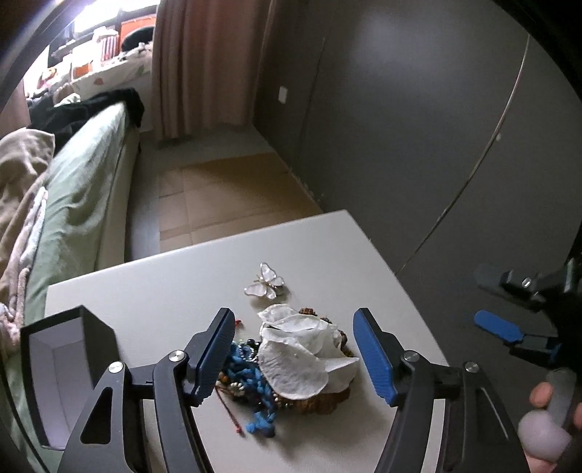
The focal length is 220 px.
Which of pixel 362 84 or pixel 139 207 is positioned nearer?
pixel 362 84

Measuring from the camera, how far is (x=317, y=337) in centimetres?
14.9

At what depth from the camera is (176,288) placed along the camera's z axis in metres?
0.204

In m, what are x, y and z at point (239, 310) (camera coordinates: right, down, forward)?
(-0.050, 0.055, 0.205)

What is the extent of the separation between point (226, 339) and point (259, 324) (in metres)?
0.107

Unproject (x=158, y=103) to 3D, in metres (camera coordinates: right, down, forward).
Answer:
(-0.792, -0.882, 0.919)

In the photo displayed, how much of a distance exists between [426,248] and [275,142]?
1.048 metres

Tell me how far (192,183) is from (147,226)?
0.321m

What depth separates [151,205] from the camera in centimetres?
85.2

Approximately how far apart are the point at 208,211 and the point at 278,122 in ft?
2.228

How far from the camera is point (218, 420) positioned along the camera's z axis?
0.139 metres

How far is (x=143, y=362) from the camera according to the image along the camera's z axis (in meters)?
0.152

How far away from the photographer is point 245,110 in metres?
1.271

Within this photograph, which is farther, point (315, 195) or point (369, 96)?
point (315, 195)

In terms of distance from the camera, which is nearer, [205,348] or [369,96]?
[205,348]

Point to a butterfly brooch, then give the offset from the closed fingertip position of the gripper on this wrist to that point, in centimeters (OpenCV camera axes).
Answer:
(266, 280), offset (-2.7, -0.7, 9.5)

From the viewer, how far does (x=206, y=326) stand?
0.618ft

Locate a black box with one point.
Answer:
[61, 367]

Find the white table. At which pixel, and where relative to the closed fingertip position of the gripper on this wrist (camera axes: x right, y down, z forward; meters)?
(174, 283), offset (-0.121, -0.003, 0.076)

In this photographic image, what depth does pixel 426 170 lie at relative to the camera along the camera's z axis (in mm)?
485
